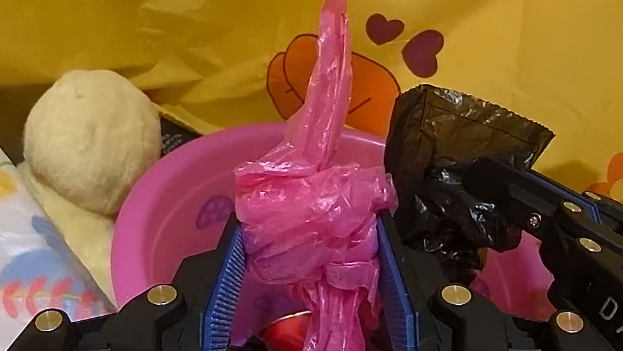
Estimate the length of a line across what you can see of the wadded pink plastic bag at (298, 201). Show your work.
Real span ≈ 4.8 cm
Opposite edges: (236, 216), (391, 180)
Span in the image = √((391 - 236)² + (216 - 180)²) = 159 px
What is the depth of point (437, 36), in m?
0.360
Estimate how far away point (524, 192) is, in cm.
12.3
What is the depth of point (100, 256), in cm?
29.8
